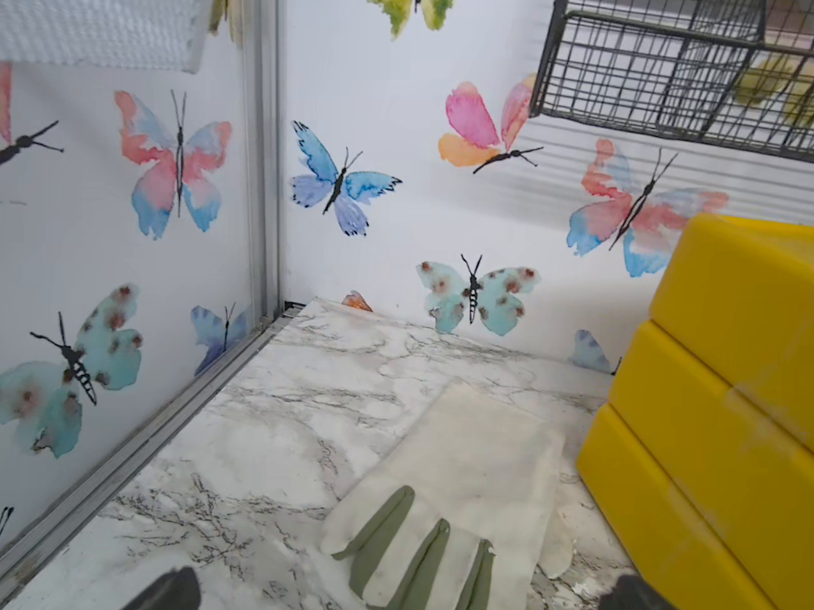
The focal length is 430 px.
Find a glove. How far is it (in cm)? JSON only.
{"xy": [438, 527], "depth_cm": 31.5}
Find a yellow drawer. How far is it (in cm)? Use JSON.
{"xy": [681, 559], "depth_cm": 27.2}
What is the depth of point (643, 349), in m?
0.305
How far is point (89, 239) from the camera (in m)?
0.342
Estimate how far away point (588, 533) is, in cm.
34.3
